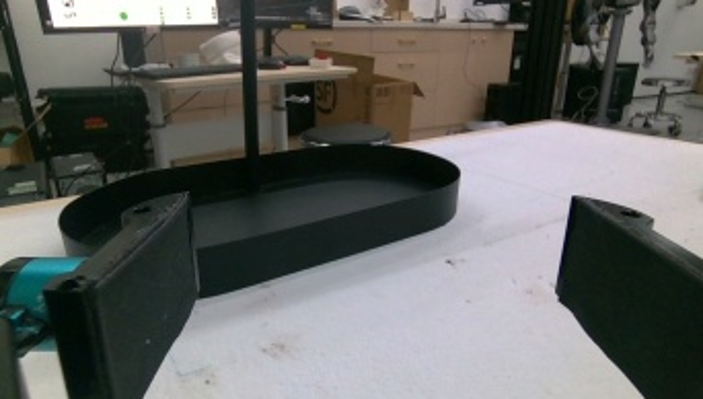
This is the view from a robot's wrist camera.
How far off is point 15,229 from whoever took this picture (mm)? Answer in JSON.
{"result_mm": 325}
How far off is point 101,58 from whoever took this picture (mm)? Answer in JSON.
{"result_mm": 2636}
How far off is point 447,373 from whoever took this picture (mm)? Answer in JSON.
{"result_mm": 191}
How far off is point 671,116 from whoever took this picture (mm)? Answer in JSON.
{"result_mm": 3907}
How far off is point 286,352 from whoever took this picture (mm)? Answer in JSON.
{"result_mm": 202}
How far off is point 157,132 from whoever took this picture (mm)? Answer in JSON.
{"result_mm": 1719}
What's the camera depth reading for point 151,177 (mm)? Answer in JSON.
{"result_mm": 348}
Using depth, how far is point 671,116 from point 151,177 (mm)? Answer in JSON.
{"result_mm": 4641}
